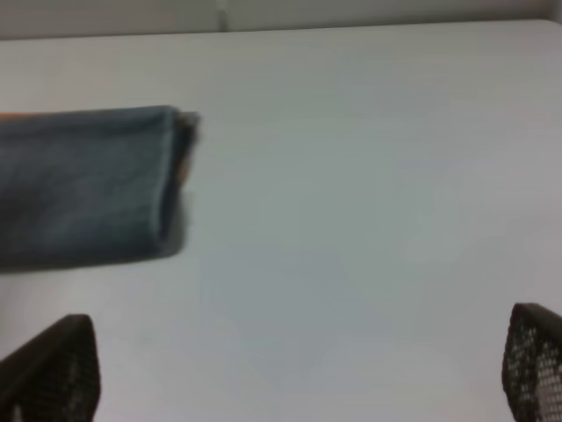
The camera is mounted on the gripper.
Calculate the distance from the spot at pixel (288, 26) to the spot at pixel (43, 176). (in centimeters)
Around 35.1 centimeters.
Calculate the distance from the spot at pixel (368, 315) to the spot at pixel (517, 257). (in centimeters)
Around 13.6 centimeters.
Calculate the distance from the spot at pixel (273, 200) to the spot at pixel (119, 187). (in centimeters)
Around 13.8 centimeters.
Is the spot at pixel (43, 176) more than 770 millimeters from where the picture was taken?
No.
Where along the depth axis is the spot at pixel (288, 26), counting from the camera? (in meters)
Around 0.675 meters.
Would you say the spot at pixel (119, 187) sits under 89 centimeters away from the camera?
Yes.
